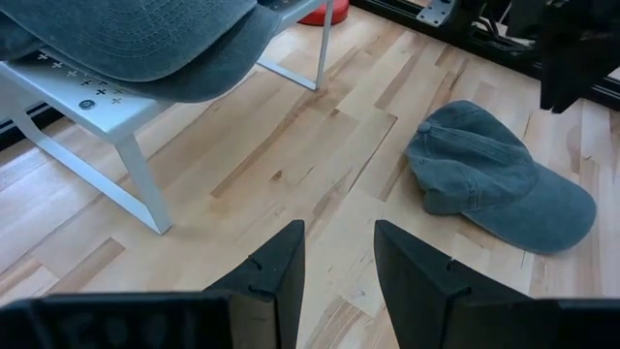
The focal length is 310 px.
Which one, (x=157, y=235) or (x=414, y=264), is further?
(x=157, y=235)

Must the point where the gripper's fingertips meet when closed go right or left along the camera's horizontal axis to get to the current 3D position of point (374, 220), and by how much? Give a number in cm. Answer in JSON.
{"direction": "right", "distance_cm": 7.0}

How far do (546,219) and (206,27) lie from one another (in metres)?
0.452

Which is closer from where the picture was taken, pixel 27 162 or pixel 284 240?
pixel 284 240

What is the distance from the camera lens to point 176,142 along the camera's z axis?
0.430 meters

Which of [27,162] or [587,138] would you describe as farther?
[587,138]

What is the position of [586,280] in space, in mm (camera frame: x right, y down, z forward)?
(360, 135, 408)

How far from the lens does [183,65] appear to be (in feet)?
0.700

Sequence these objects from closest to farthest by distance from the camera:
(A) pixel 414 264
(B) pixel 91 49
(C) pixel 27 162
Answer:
(A) pixel 414 264 → (B) pixel 91 49 → (C) pixel 27 162

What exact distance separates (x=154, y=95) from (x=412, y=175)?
355 millimetres

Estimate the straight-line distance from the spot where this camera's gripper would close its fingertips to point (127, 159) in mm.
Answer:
199

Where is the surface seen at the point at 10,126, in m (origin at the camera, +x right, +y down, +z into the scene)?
(-0.373, -0.063, 0.383)

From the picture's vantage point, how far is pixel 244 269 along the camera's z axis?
70 millimetres

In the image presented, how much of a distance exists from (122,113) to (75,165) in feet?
0.752

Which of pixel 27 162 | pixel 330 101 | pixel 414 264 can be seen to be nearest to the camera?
pixel 414 264

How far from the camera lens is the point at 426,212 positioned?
0.427 m

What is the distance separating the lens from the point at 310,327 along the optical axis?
0.320 m

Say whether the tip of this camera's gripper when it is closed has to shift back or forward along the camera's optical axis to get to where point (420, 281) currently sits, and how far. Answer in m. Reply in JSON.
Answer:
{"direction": "back", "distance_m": 0.040}

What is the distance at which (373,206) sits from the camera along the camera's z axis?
0.422 metres

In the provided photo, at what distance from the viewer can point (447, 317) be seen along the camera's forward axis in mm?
59

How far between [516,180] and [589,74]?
0.138 metres

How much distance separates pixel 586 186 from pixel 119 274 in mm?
681

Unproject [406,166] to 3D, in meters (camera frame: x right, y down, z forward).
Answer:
(0.141, -0.017, 0.472)

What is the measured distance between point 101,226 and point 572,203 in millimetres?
578

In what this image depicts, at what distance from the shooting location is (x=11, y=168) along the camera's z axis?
1.212 ft

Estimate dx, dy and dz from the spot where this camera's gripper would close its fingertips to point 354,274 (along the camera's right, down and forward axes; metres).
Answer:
(0.037, 0.092, 0.251)

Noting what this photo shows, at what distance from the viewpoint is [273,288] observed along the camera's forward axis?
0.061m
